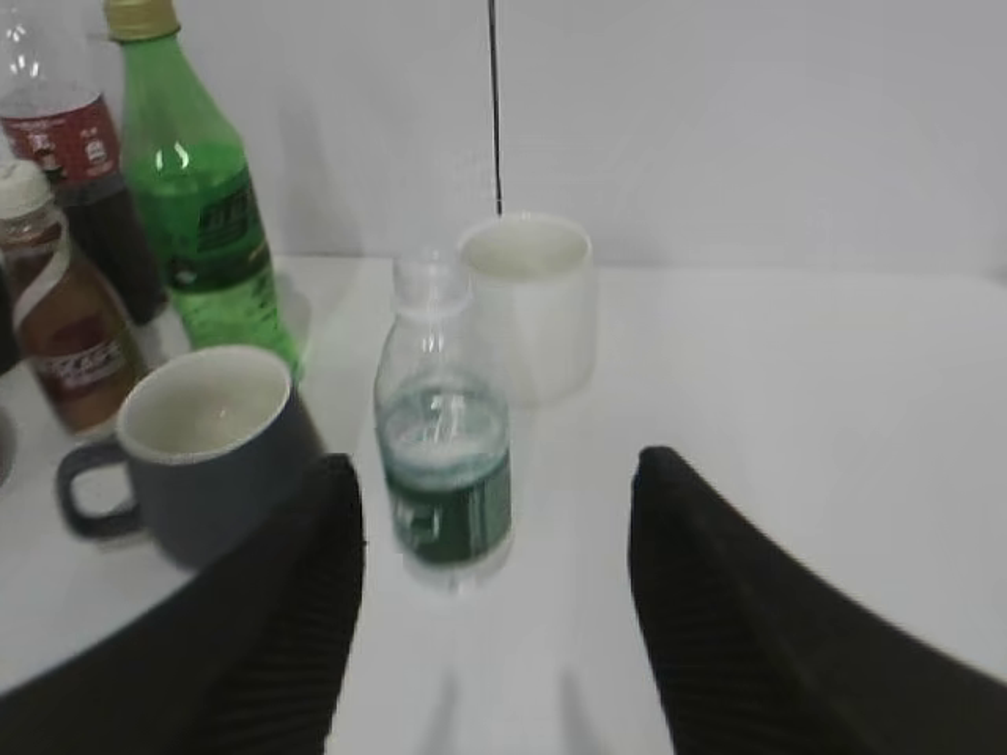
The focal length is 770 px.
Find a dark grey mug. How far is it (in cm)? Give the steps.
Location: (239, 471)
Endpoints: (108, 539), (288, 371)
Span in the image = √((288 - 108)² + (539 - 371)²) = 246 px
True span ≈ 11.5 cm
Depth = focal length × true span / span in the image = 770 × 11.5 / 246 = 36.0 cm
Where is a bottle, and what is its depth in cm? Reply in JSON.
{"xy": [71, 329], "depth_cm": 41.2}
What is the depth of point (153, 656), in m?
0.068
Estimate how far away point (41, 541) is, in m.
0.385
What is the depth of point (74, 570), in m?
0.372
